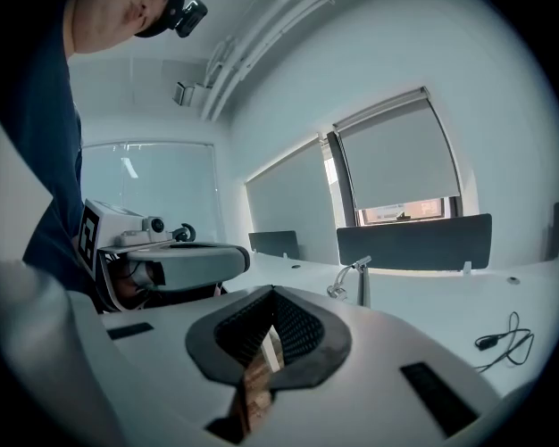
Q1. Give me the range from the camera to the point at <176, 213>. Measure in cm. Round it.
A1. 137 cm

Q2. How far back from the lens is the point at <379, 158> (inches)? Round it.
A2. 29 in

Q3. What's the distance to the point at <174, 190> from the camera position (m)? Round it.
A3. 1.37 m

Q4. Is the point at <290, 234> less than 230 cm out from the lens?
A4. Yes

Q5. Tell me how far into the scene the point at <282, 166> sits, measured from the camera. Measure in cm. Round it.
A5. 131 cm

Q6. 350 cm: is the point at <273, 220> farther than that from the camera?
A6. No

